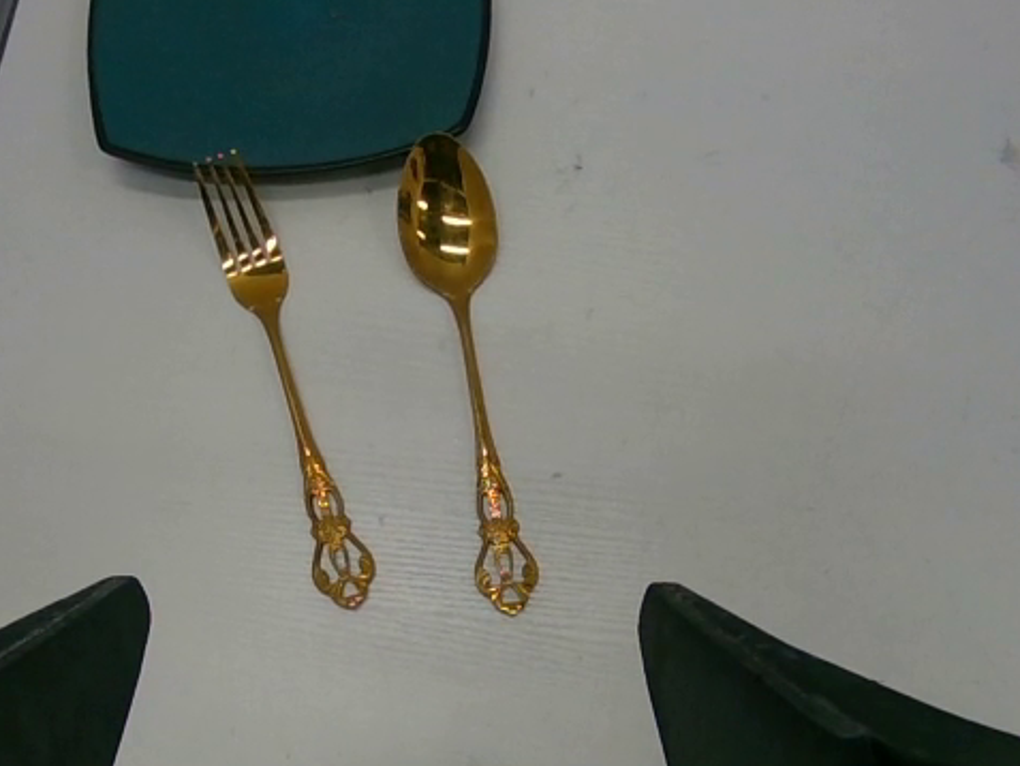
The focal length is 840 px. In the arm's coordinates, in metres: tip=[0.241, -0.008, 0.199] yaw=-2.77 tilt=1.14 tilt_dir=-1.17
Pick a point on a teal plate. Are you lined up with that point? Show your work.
Teal plate: at (294, 63)
Spot straight below the gripper: (432, 665)
Gap right in the picture ≈ -0.063 m
Gap up in the picture ≈ 0.264 m
Picture right, in the arm's axes = (cos(yaw), sin(yaw)) = (cos(-2.77), sin(-2.77)) = (-0.932, -0.363)
Picture up, in the arm's axes = (-sin(yaw), cos(yaw)) = (0.363, -0.932)
Move = gap right × picture right + gap up × picture up = -0.063 × (-0.932, -0.363) + 0.264 × (0.363, -0.932) = (0.155, -0.223) m
Goal = tip + move = (0.241, -0.008) + (0.155, -0.223) = (0.396, -0.231) m
Distance to move = √(0.155² + (-0.223)²) = 0.272 m
Lined up (within 0.02 m)? 0.272 ≥ 0.02, so no
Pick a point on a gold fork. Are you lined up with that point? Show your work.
Gold fork: at (283, 362)
Spot straight below the gripper: (432, 665)
Gap right in the picture ≈ -0.064 m
Gap up in the picture ≈ 0.127 m
Picture right, in the arm's axes = (cos(yaw), sin(yaw)) = (cos(-2.77), sin(-2.77)) = (-0.932, -0.363)
Picture up, in the arm's axes = (-sin(yaw), cos(yaw)) = (0.363, -0.932)
Move = gap right × picture right + gap up × picture up = -0.064 × (-0.932, -0.363) + 0.127 × (0.363, -0.932) = (0.106, -0.095) m
Goal = tip + move = (0.241, -0.008) + (0.106, -0.095) = (0.347, -0.103) m
Distance to move = √(0.106² + (-0.095)²) = 0.142 m
Lined up (within 0.02 m)? 0.142 ≥ 0.02, so no
